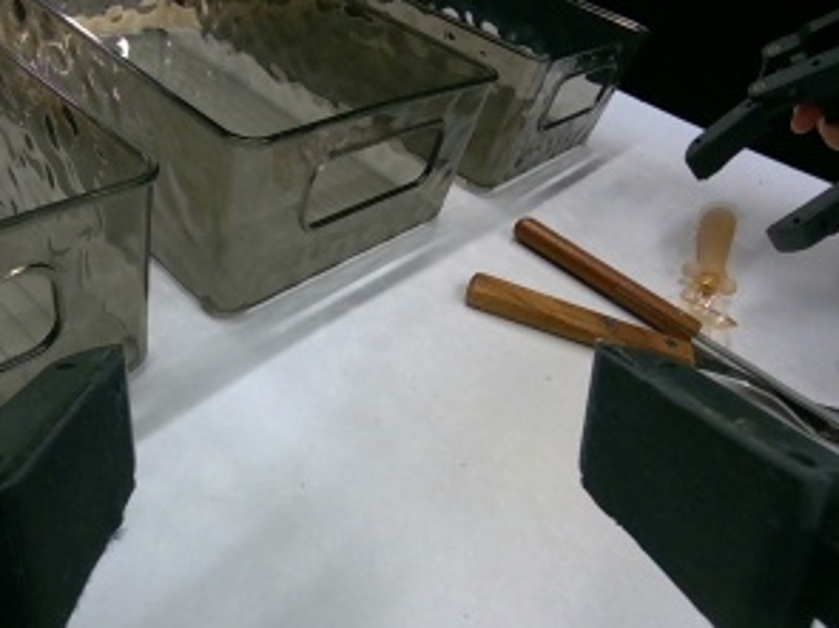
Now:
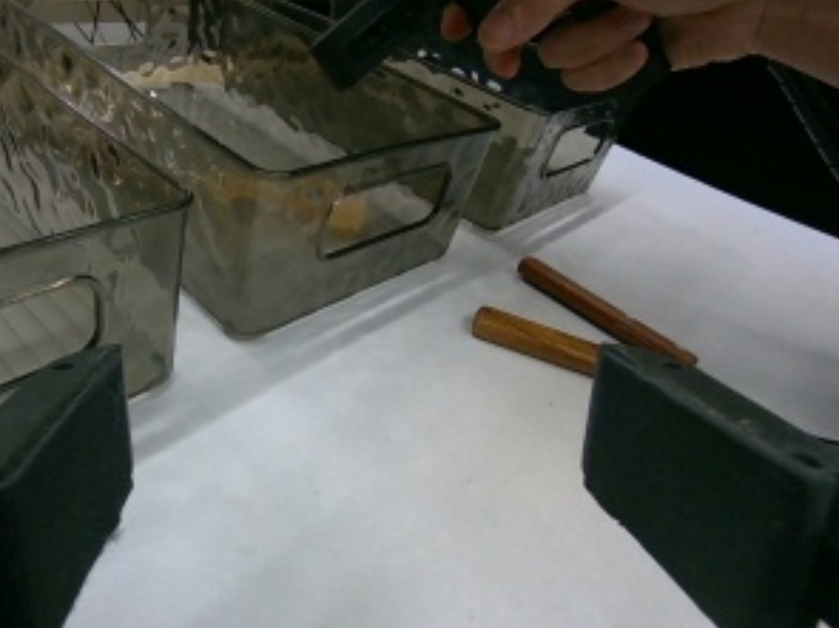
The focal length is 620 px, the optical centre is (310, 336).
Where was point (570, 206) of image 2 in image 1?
[568, 158]
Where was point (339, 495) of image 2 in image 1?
[327, 486]
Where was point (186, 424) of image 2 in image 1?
[162, 413]
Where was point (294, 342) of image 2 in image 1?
[277, 317]
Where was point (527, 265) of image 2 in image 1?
[524, 226]
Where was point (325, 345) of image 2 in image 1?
[311, 319]
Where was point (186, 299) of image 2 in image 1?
[160, 274]
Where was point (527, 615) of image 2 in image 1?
[524, 610]
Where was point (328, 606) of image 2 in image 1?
[316, 610]
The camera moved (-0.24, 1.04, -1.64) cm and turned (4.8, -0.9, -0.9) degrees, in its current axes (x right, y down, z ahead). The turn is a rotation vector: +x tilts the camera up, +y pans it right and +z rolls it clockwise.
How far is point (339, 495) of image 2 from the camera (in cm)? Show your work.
In image 1: (327, 486)
Lens distortion: small
Corrected for the turn = (327, 486) rotated by (-4.8, 0.9, 0.9) degrees = (334, 543)
Disparity in y = 543 - 495 = 48 px
Pixels from centre = 543 - 336 = 207 px
Depth = (focal length * move down - pixels from centre * move ahead) / disparity = (620 * 1.04 - 207 * (-1.64)) / 48 = (644.8 - (-339.48)) / 48 = 984.28 / 48 = 20.5 cm
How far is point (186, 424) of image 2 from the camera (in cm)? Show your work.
In image 1: (162, 413)
Lens distortion: small
Corrected for the turn = (162, 413) rotated by (-4.8, 0.9, 0.9) degrees = (169, 464)
Disparity in y = 464 - 424 = 40 px
Pixels from centre = 464 - 336 = 128 px
Depth = (focal length * move down - pixels from centre * move ahead) / disparity = (620 * 1.04 - 128 * (-1.64)) / 40 = (644.8 - (-209.92)) / 40 = 854.72 / 40 = 21.4 cm
